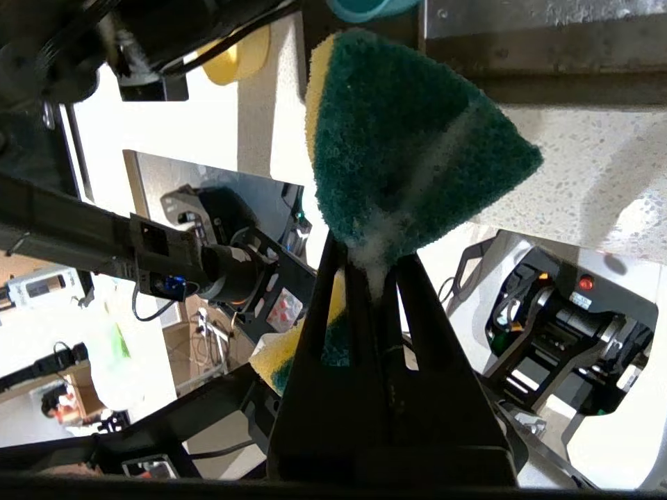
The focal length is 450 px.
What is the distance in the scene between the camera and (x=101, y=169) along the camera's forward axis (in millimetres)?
1238

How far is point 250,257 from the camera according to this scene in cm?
67.7

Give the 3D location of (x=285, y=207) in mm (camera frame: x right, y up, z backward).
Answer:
(-224, 198, -2048)

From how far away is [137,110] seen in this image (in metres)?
0.873

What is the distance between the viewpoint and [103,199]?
50.50 inches

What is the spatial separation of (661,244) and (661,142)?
2.62 inches

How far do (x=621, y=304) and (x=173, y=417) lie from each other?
0.931 metres

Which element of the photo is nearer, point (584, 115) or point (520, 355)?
point (584, 115)

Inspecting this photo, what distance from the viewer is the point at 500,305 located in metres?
1.110

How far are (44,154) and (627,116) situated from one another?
1.440m

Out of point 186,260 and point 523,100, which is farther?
point 186,260

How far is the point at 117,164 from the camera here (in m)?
1.172

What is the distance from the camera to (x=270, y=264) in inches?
26.96

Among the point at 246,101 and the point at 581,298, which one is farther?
the point at 581,298

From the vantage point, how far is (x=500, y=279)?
1093mm

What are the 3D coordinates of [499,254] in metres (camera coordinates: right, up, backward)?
(0.400, -0.010, -1.079)

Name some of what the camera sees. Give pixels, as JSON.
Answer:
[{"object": "sponge", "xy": [406, 139]}]

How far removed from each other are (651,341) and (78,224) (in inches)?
41.34
